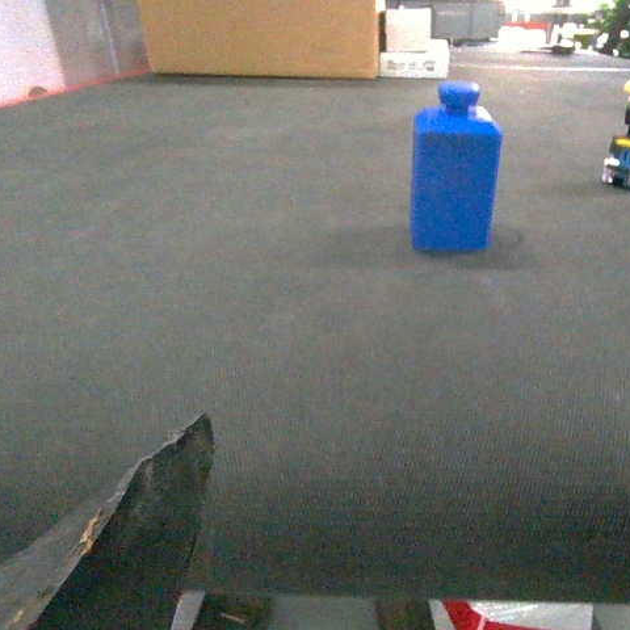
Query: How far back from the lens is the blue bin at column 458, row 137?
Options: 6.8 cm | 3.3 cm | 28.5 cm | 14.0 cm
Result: 28.5 cm
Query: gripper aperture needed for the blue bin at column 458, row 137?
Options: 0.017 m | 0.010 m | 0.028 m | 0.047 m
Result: 0.047 m
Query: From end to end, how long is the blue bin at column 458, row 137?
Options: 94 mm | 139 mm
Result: 94 mm
